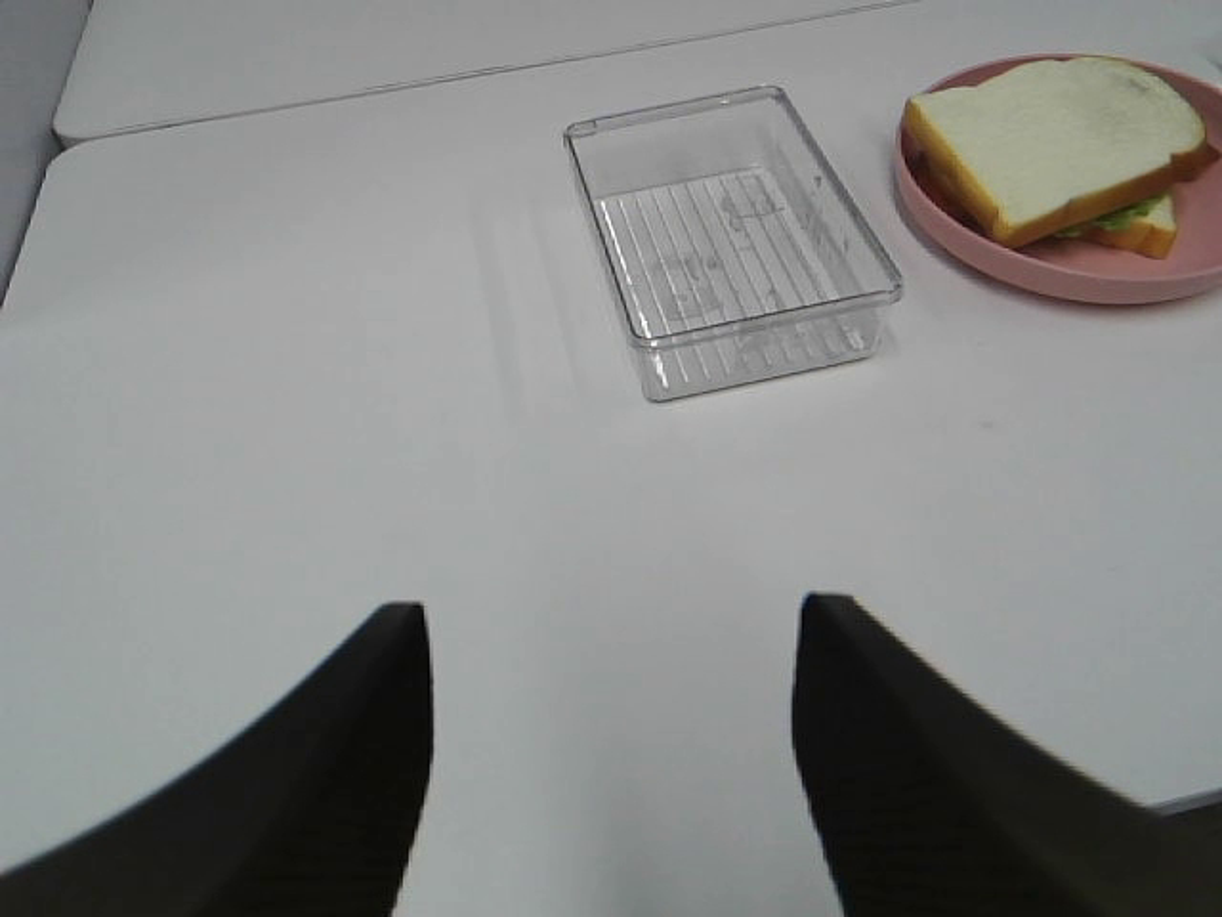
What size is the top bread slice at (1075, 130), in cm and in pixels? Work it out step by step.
Physical size ~ 14.3 cm
Endpoints: (941, 181), (1177, 93)
Apparent size = sqrt((1177 - 941)**2 + (181 - 93)**2) = 252 px
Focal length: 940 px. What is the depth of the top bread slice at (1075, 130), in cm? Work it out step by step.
Distance = focal length * physical size / apparent size = 940 * 14.3 / 252 = 53.3 cm
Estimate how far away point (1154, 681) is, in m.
0.363
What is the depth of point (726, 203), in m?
0.573
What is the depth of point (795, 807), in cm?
34.2
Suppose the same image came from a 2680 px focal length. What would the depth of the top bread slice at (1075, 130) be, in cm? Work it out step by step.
Distance = focal length * physical size / apparent size = 2680 * 14.3 / 252 = 152.1 cm
